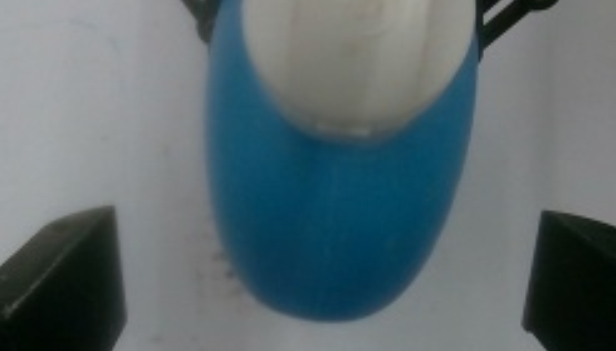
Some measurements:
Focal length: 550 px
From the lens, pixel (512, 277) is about 0.32 metres away.
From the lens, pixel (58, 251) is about 0.08 metres away.
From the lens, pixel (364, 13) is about 0.08 metres away.
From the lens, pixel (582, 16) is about 0.33 metres away.
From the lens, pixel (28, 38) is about 0.33 metres away.
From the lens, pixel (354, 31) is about 0.08 metres away.
